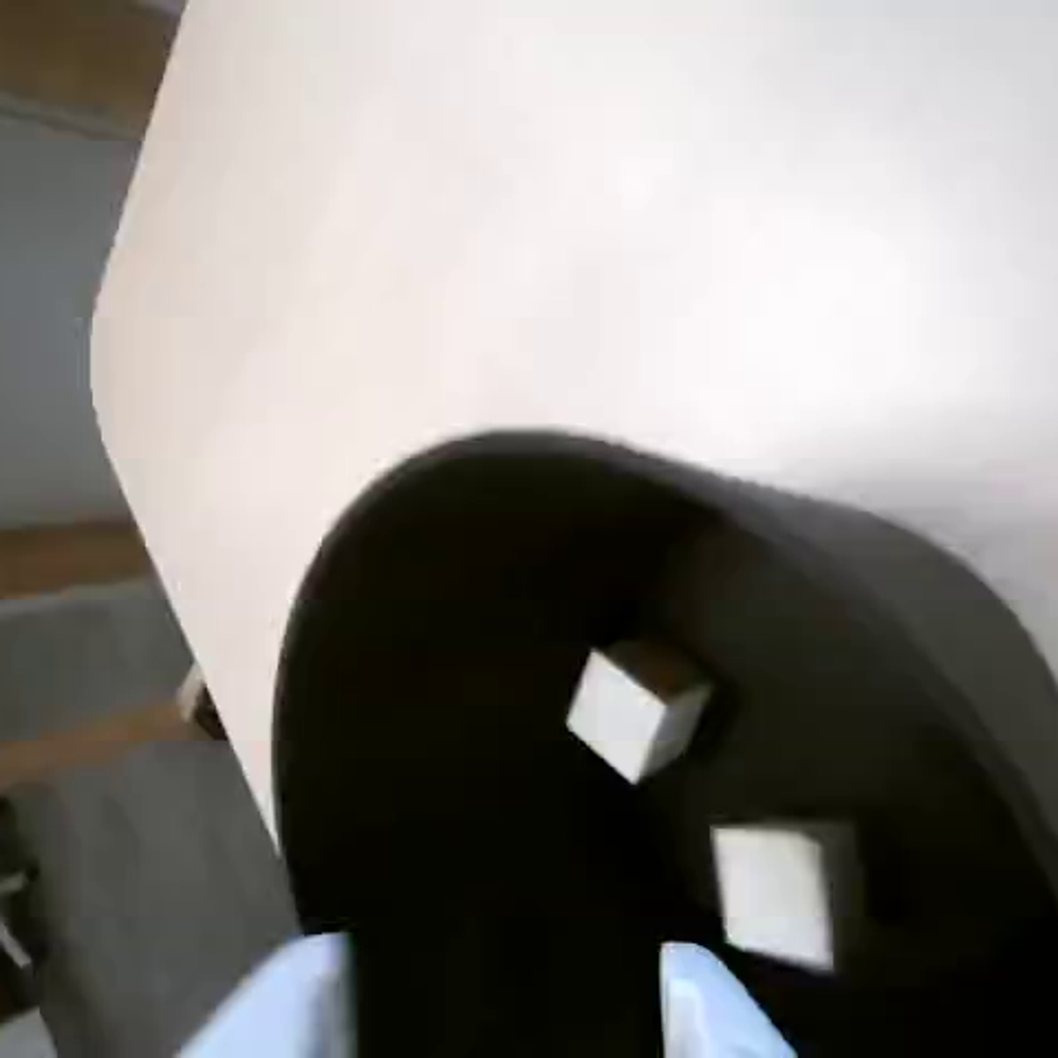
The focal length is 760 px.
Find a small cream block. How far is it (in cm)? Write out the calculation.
Pixel: (624, 721)
Edges: (594, 751), (678, 655)
Apparent size = sqrt((678 - 594)^2 + (751 - 655)^2) = 128 px
True size ≈ 3.0 cm
Depth = focal length * true size / apparent size = 760 * 3.0 / 128 = 17.8 cm
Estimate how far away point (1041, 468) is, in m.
0.139
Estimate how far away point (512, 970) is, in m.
0.164
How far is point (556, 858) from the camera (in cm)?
18.3
